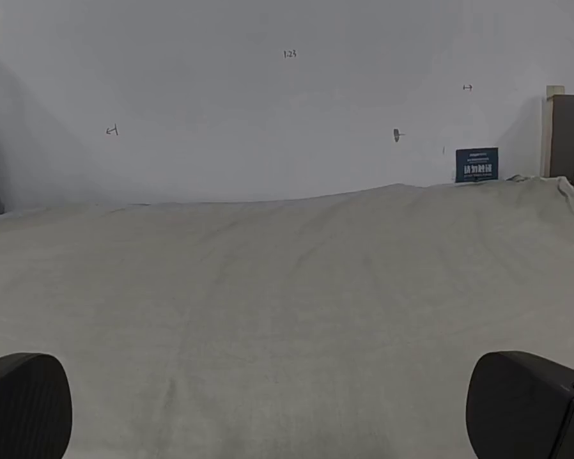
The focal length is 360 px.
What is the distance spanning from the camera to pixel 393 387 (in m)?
0.381

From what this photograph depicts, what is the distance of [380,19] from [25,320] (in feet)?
4.042

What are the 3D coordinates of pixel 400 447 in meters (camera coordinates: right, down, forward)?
(0.110, 0.215, 0.306)

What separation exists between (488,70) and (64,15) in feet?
5.099

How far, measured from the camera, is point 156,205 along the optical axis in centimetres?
111.9

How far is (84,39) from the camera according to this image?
1.030 meters

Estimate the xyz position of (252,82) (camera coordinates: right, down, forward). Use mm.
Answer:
(-110, -472, 1092)

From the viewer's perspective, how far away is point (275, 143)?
3.806ft

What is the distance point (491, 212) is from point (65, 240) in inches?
42.91

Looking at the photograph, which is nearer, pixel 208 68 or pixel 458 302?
pixel 458 302

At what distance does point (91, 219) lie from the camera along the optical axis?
0.984m

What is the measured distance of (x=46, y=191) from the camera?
1225 mm

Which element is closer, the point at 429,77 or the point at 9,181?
the point at 429,77

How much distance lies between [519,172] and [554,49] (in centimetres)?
50.6

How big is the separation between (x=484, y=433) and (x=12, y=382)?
0.367 ft

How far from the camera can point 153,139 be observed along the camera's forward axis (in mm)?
1158

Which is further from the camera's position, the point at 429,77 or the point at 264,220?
the point at 429,77

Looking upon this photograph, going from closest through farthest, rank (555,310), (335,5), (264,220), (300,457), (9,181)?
(300,457) < (555,310) < (264,220) < (335,5) < (9,181)

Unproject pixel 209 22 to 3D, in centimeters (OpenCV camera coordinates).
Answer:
(-25.0, -66.5, 102.2)

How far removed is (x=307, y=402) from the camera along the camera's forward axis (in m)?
0.373

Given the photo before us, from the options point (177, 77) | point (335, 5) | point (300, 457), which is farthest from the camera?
point (177, 77)

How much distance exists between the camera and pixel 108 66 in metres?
1.067

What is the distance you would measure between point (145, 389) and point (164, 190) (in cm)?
93.1
